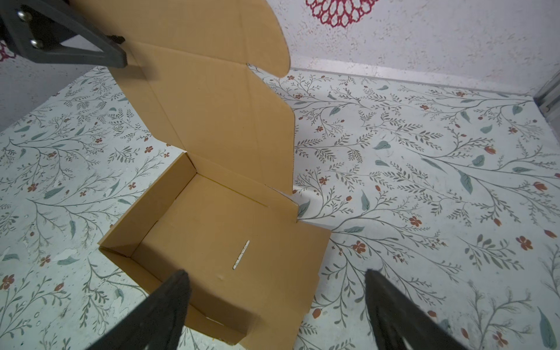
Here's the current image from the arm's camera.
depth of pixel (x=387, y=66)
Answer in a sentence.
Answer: I'd say 0.492 m.
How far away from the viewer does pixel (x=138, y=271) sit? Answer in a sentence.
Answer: I'd estimate 0.253 m.
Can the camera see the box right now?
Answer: yes
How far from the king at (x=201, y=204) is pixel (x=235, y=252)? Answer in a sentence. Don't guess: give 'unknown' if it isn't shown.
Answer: unknown
